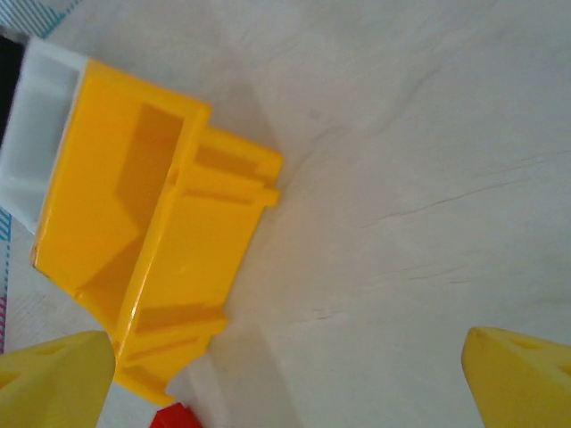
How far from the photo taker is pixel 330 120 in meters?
0.20

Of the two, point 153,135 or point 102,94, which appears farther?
point 153,135

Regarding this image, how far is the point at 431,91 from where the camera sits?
0.16 metres

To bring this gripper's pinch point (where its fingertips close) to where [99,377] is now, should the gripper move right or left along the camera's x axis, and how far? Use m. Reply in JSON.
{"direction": "left", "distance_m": 0.047}

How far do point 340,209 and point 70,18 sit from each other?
46.3 cm

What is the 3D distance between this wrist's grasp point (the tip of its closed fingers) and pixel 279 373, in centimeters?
12.4

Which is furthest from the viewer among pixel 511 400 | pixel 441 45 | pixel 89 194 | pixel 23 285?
pixel 23 285

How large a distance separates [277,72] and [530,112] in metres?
0.14

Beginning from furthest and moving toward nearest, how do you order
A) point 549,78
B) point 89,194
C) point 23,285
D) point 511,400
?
point 23,285, point 89,194, point 549,78, point 511,400

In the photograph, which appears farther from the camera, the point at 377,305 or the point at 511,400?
the point at 377,305

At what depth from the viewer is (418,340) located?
15.9cm

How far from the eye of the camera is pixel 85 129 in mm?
221

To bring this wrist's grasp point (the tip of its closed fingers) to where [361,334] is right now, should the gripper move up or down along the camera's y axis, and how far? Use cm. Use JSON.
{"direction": "down", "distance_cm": 2.5}

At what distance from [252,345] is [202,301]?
0.04m

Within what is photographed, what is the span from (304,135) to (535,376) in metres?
0.16

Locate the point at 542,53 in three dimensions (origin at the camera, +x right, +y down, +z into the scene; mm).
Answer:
(106, -66, 141)

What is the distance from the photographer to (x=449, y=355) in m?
0.15

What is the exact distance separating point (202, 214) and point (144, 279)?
41 mm

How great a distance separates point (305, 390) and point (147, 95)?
175 mm

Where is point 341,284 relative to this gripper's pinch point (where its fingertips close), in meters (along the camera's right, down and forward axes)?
(0.030, 0.001, 0.091)

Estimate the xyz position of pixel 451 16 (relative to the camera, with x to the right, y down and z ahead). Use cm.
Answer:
(8.0, -9.4, 16.3)

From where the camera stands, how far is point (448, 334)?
0.15 metres

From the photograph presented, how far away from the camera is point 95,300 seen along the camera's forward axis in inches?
9.25

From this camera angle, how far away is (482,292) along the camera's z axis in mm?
145

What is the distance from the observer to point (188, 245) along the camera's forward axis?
0.18 meters

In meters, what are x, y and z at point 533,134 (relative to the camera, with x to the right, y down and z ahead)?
(0.102, -0.033, 0.141)
